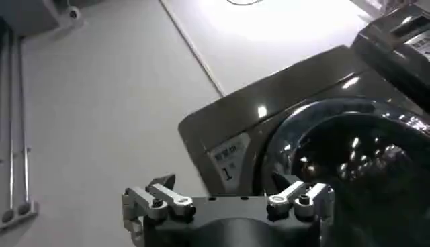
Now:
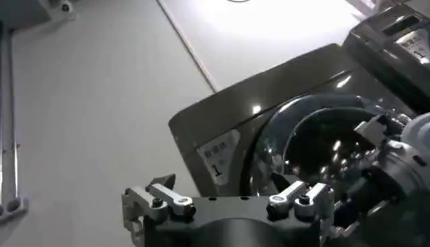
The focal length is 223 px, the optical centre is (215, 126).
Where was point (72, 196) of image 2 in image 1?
[80, 200]
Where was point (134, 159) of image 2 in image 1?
[142, 162]
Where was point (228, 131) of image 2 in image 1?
[238, 134]
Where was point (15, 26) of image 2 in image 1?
[24, 33]
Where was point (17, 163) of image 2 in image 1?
[27, 167]
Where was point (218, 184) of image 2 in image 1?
[229, 188]
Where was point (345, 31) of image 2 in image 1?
[353, 32]
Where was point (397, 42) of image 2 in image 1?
[407, 43]
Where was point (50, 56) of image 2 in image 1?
[58, 62]
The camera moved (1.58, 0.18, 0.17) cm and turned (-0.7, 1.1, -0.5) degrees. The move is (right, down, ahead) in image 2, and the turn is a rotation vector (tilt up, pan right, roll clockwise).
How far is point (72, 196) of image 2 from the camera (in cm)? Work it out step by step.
Same point in image 1: (80, 200)
Lens distortion: small
Without the rotation = (80, 200) rotated by (0.7, -1.1, 0.5) degrees = (74, 197)
Disparity in x = 74 - 72 = 2 px, too small to triangulate
Depth by eye ~ 127.4 cm
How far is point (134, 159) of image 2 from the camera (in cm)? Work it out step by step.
Same point in image 1: (142, 162)
Lens distortion: small
Without the rotation = (142, 162) rotated by (0.7, -1.1, 0.5) degrees = (137, 159)
Disparity in x = 137 - 134 = 3 px, too small to triangulate
Depth by eye ~ 135.8 cm
